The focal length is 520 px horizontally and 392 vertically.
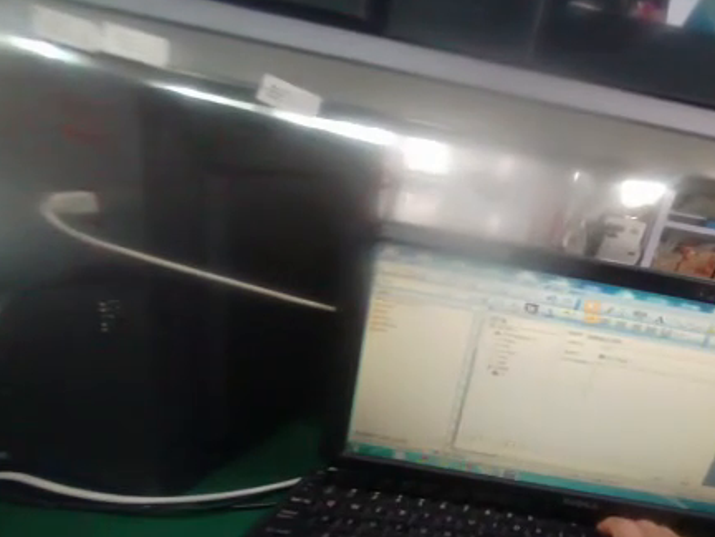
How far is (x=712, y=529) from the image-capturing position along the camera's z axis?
0.36 meters

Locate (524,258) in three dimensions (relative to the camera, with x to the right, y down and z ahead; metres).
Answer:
(0.107, -0.014, 0.368)

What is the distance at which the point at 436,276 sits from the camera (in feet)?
1.31

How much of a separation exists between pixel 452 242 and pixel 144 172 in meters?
0.18

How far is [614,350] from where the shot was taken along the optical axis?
1.142 feet

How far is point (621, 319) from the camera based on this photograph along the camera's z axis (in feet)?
1.13

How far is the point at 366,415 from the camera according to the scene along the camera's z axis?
0.44 metres

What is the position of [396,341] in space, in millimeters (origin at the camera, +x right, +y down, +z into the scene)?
(24, 71, 419)

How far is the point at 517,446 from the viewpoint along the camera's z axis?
1.294 ft

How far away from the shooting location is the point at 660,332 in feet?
1.09

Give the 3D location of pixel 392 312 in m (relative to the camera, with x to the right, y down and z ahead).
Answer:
(0.022, 0.041, 0.418)

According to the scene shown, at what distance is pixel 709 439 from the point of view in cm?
32.6

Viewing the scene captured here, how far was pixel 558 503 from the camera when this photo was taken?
16.08 inches
